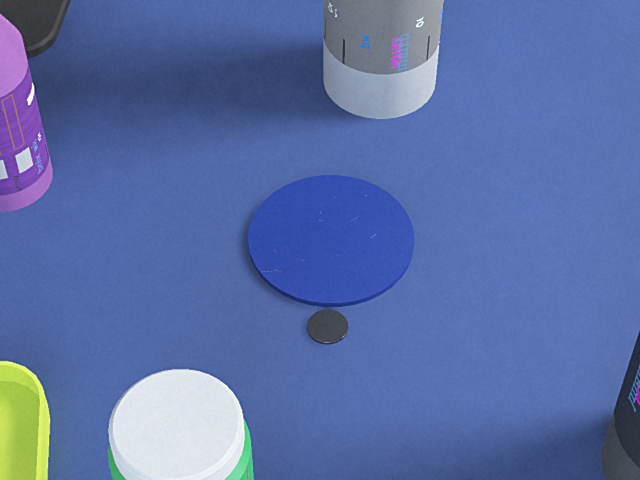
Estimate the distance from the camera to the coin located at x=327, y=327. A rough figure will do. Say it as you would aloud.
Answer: Seventy-six centimetres
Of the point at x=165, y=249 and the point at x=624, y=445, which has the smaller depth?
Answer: The point at x=624, y=445
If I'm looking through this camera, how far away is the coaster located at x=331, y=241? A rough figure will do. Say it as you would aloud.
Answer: Seventy-nine centimetres
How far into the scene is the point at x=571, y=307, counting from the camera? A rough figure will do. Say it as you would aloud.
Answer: Seventy-seven centimetres
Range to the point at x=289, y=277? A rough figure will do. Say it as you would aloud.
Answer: Seventy-eight centimetres
